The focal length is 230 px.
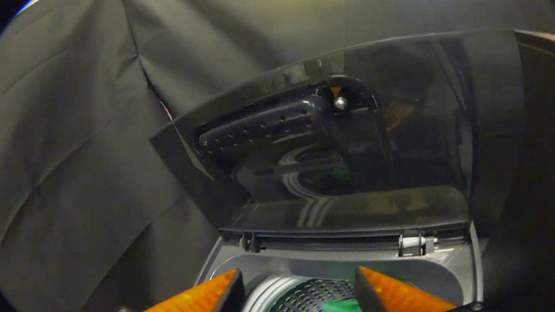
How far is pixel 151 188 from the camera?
63.3 cm

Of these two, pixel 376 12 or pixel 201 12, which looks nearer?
pixel 376 12

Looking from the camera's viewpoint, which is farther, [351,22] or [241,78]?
[241,78]

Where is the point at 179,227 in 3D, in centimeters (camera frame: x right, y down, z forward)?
(-31.8, 25.1, 66.8)

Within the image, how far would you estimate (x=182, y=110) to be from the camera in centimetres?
68.8

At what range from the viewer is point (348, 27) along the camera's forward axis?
526 mm

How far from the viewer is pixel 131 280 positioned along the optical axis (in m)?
0.508

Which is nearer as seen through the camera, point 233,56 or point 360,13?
point 360,13

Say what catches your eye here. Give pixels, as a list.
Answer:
- top-loading washing machine [340,251]
- tinted lid [340,144]

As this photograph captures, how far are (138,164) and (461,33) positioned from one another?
3.361 feet

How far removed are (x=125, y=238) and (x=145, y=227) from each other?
0.266 feet

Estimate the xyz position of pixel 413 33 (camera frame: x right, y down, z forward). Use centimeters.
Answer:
(35.1, -40.0, 47.5)

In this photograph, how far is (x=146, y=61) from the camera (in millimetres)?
624

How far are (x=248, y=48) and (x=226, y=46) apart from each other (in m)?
0.071

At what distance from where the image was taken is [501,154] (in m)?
0.384

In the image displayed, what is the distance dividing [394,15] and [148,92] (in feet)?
2.516

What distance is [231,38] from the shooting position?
600 mm

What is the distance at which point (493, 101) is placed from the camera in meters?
0.390
